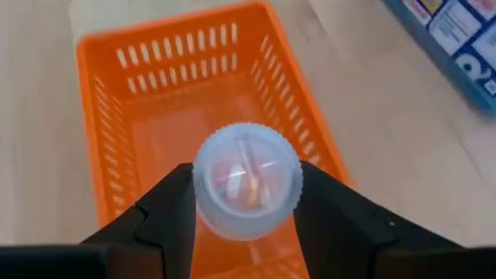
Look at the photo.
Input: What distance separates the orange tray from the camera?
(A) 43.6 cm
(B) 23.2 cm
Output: B
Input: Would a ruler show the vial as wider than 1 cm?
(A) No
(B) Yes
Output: B
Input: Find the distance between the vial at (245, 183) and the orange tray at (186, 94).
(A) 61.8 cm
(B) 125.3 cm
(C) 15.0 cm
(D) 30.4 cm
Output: C
